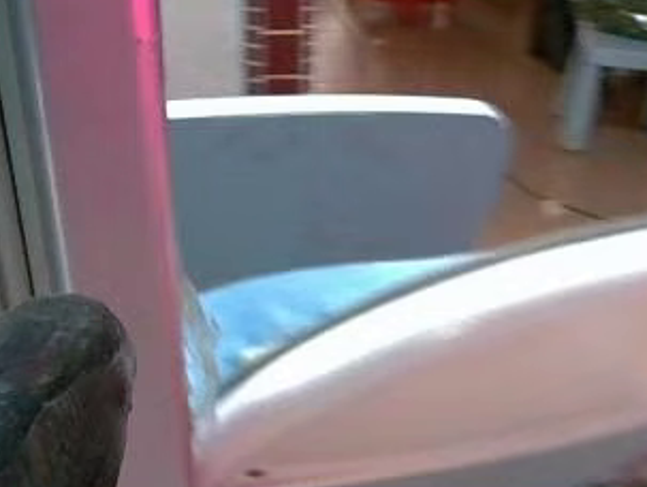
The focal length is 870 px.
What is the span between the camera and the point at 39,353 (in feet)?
0.264

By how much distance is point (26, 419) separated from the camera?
7.3 cm

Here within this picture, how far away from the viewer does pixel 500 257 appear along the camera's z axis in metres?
0.303

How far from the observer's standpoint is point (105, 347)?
0.089 meters

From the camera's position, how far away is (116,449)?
0.092 metres

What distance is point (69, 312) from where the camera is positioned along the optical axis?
0.089 m

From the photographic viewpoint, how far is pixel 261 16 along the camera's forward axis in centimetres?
95.8
